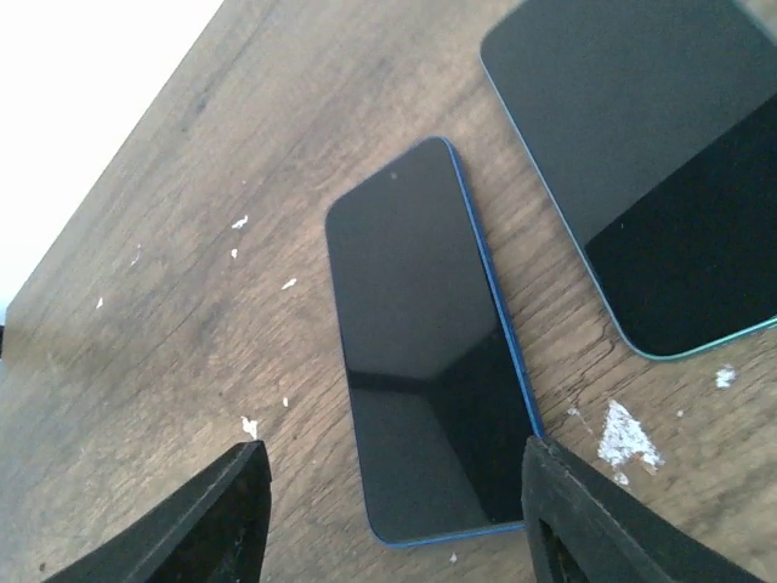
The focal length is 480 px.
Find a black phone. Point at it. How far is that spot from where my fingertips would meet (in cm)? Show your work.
Where the fingertips would meet: at (396, 469), depth: about 9.5 cm
Black phone: at (443, 407), depth: about 16.3 cm
Forward = object depth - fingertip depth = 16.3 - 9.5 = 6.8 cm
Right of the fingertips: about 1.7 cm
Down from the fingertips: about 0.4 cm
Straight-line distance = sqrt(forward^2 + right^2 + down^2) = sqrt(6.8^2 + 1.7^2 + 0.4^2) = 7.0 cm
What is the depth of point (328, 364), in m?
0.212
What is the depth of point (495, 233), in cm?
17.7
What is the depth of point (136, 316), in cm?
34.2
